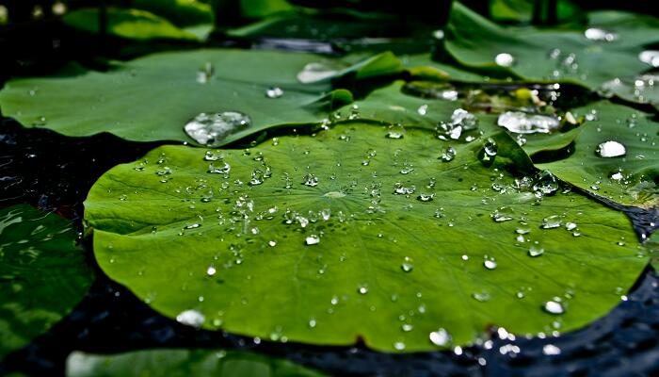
The small water bead at (216, 126) is at a depth of 64 cm.
The distance from the camera to point (515, 193) exceeds that to point (539, 277) by 7 cm.
From the lens, the large green lotus leaf at (356, 242) is about 49 cm away.
The vector from the small water bead at (216, 126) to the large green lotus leaf at (356, 242) has a length of 19 cm.
